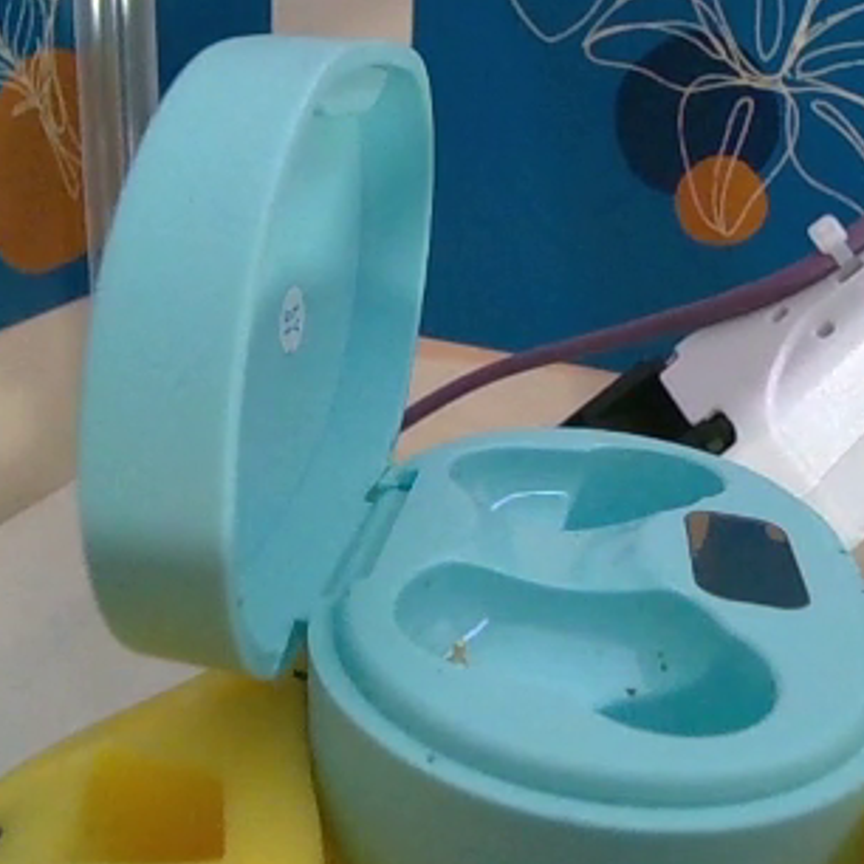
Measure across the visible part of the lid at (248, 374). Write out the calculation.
Real size ≈ 4.2 cm
Opposite edges: (214, 666), (287, 40)
Size in the image = √((287 − 214)² + (666 − 40)²) = 630 px
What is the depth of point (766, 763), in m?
0.066
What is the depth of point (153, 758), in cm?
7.4
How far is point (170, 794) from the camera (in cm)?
7.4
